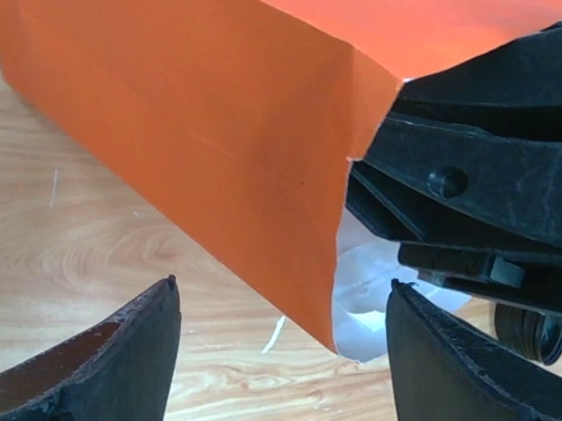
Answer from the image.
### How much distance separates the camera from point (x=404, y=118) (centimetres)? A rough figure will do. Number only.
14

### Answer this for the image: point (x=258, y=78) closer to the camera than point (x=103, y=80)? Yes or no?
yes

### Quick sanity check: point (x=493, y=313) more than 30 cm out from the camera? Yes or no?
yes

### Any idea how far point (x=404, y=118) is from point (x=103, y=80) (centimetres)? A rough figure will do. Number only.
13

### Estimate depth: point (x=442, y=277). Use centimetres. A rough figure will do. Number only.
18

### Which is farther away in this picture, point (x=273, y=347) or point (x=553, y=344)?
point (x=553, y=344)

